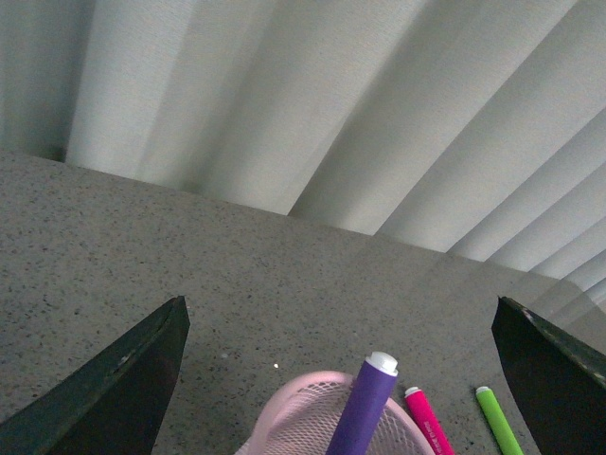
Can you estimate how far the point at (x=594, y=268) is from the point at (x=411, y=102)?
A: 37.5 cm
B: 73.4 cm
B
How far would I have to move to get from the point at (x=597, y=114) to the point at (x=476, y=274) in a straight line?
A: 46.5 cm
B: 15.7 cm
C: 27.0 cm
C
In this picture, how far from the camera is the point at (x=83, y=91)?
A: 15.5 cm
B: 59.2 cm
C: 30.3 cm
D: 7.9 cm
C
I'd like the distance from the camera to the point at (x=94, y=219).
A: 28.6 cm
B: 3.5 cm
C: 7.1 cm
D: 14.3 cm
A
